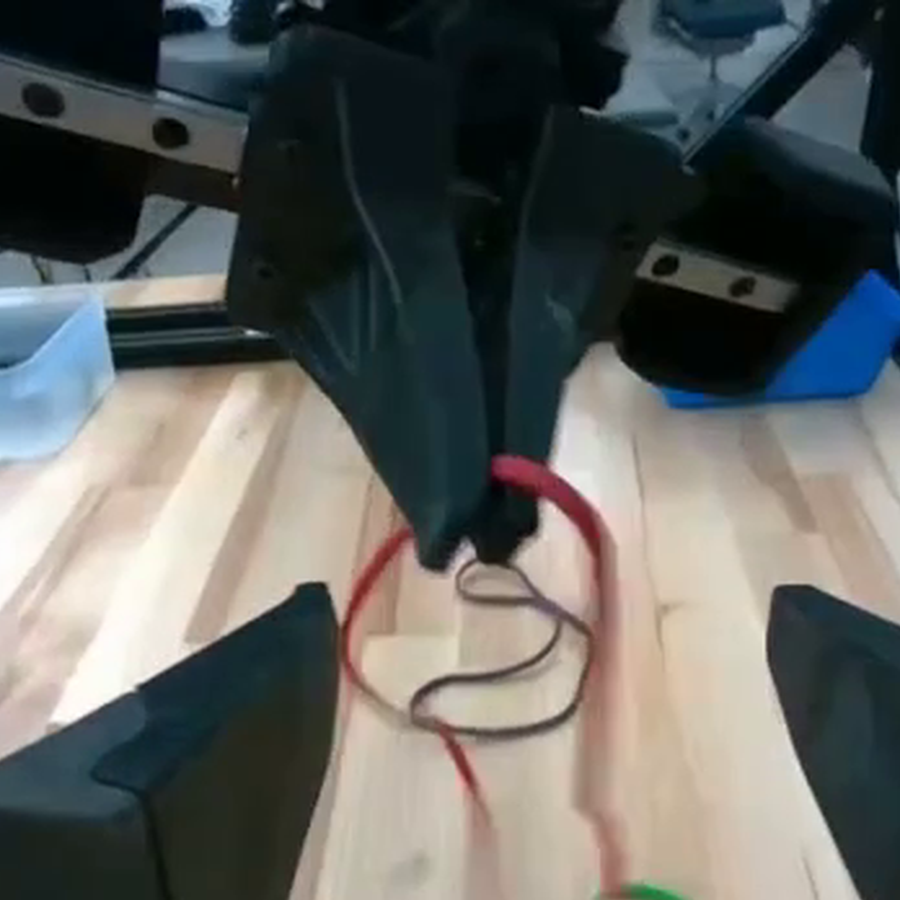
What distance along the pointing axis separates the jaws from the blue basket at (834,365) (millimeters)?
394 mm
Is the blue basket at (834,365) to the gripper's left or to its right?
right
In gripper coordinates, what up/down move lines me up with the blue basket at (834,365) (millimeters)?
down 54 mm
